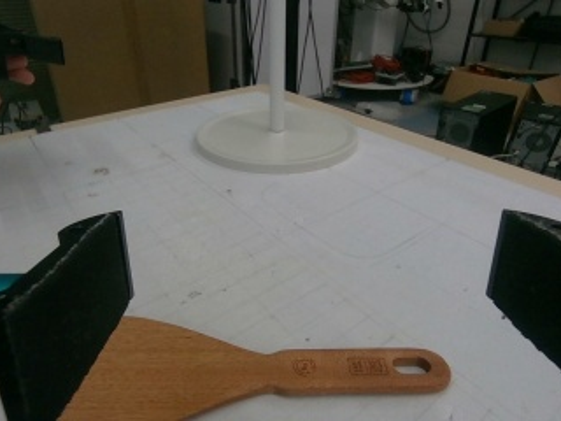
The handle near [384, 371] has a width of 2.2 cm.
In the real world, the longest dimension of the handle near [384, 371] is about 9.1 cm.
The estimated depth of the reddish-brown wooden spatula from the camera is 20.2 cm.
